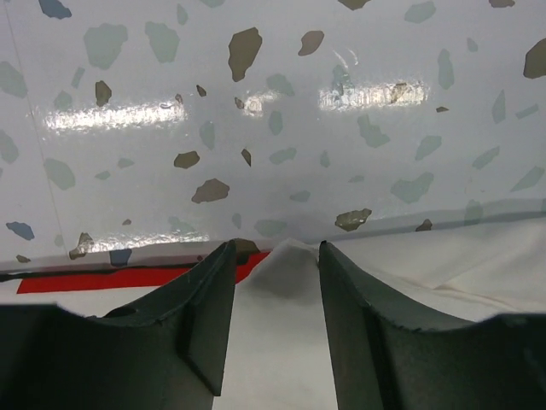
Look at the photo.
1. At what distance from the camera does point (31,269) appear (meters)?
about 0.193 m
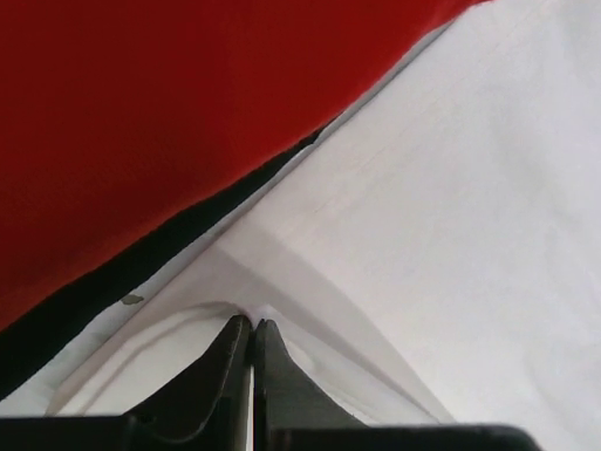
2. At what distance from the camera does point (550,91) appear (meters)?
about 0.194 m
